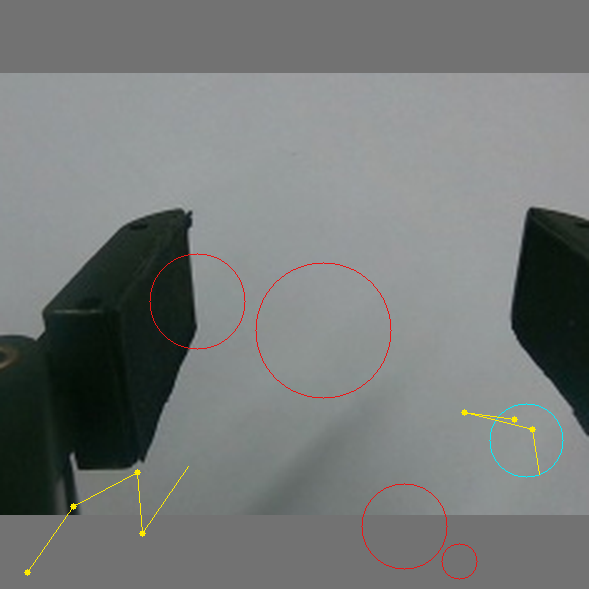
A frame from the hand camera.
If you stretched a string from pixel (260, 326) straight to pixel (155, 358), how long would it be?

Approximately 8.2 centimeters.

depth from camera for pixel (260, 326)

Approximately 16.9 centimeters.

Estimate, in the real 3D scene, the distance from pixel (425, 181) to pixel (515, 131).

Approximately 6.3 centimeters.

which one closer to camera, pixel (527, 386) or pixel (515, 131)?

Pixel (527, 386).

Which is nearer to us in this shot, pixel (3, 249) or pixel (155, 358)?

Pixel (155, 358).

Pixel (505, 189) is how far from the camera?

Approximately 21.8 centimeters.

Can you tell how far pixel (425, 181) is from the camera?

Approximately 21.5 centimeters.

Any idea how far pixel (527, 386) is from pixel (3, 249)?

Approximately 17.1 centimeters.

